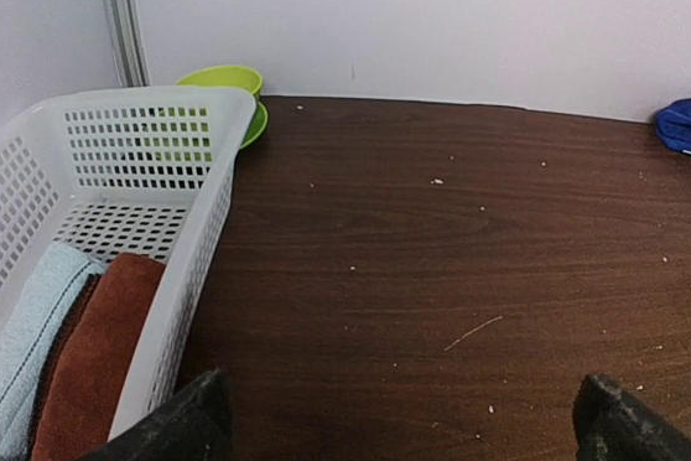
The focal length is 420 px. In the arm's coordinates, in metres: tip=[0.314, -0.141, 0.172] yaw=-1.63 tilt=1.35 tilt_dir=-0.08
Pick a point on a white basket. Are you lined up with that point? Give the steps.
White basket: pixel (109, 174)
Where the gripper would land if lowered vertically: below the image
Error right in the image ≈ -0.277 m
Error up in the image ≈ 0.235 m
Image right, in the arm's axes = (cos(yaw), sin(yaw)) = (cos(-1.63), sin(-1.63)) = (-0.059, -0.998)
Image up, in the arm's axes = (-sin(yaw), cos(yaw)) = (0.998, -0.059)
Move = error right * image right + error up * image up = -0.277 * (-0.059, -0.998) + 0.235 * (0.998, -0.059) = (0.251, 0.263) m
Goal = tip + move = (0.314, -0.141) + (0.251, 0.263) = (0.565, 0.122) m
Distance to move = sqrt(0.251^2 + 0.263^2) = 0.364 m
Lined up (within 0.02 m)? 0.364 >= 0.02, so no
